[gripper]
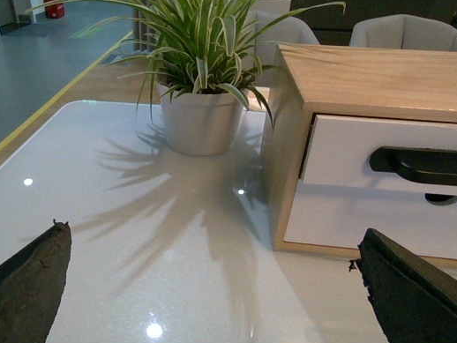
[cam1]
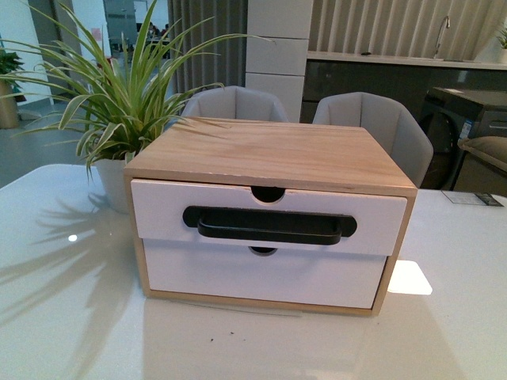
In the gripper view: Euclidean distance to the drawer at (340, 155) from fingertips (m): 0.30
